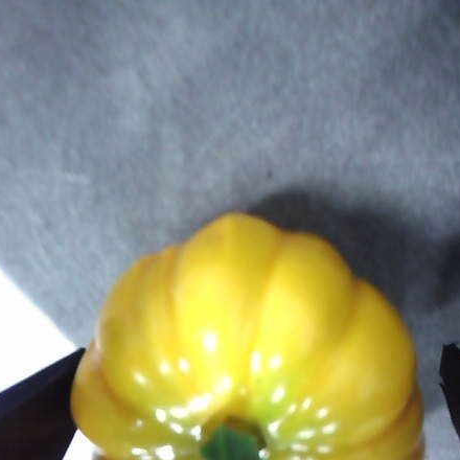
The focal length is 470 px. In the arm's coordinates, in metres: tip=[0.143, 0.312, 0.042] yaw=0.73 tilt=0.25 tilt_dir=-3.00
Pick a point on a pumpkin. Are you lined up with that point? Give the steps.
Pumpkin: at (248, 357)
Spot straight below the gripper: (269, 362)
Offset right in the image ~ 0.002 m
Offset up in the image ~ 0.017 m
Image right, in the arm's axes = (cos(yaw), sin(yaw)) = (cos(0.73), sin(0.73)) = (0.745, 0.667)
Image up, in the arm's axes = (-sin(yaw), cos(yaw)) = (-0.667, 0.745)
Move = offset right * image right + offset up * image up = 0.002 * (0.745, 0.667) + 0.017 * (-0.667, 0.745) = (-0.010, 0.014) m
Goal = tip + move = (0.143, 0.312) + (-0.010, 0.014) = (0.133, 0.326) m
Length of the move = sqrt((-0.010)**2 + 0.014**2) = 0.017 m
Lined up (within 0.02 m)? 0.017 < 0.02, so yes
